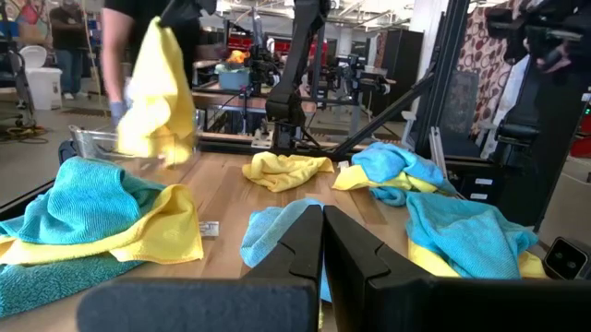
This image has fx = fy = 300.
- Would the teal microfiber towel located at 35,285 appear on the right or left if this photo were shown mirrored? Answer in JSON.
- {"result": "right"}
- If the yellow towel located at 161,240 is the target, which direction of camera turn would worsen the aim, left or right? Answer in JSON.
- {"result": "right"}
